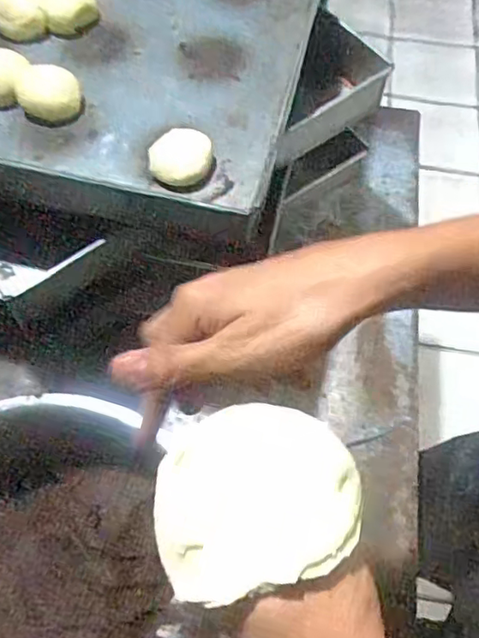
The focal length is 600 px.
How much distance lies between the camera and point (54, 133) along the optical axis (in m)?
0.577

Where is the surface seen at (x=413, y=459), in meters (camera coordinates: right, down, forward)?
(0.195, 0.157, 0.670)

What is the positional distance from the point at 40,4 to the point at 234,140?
26.9 centimetres

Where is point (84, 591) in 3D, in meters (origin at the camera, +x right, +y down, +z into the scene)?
(-0.152, 0.268, 0.594)

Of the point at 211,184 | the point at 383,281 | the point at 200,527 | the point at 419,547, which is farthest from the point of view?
the point at 419,547

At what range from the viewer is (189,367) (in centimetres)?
30.2

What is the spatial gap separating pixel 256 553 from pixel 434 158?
1.702 metres

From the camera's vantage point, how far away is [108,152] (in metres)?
0.570

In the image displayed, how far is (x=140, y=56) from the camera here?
24.99 inches

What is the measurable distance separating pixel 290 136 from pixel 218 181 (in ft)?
0.370

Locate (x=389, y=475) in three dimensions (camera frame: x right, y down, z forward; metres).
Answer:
(0.166, 0.173, 0.661)

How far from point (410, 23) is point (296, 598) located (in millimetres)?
2301

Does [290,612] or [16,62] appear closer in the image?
[290,612]

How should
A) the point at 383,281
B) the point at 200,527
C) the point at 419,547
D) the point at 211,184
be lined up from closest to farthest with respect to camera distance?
the point at 200,527
the point at 383,281
the point at 211,184
the point at 419,547

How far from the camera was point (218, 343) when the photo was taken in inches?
11.85

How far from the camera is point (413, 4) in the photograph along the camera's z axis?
6.981ft

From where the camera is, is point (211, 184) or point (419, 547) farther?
point (419, 547)

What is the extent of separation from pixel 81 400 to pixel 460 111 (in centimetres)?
165.7

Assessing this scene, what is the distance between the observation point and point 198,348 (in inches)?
11.85

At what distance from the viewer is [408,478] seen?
661 millimetres

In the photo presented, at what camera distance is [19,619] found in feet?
1.860

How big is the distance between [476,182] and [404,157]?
3.416 feet

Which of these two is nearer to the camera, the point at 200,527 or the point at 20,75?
the point at 200,527
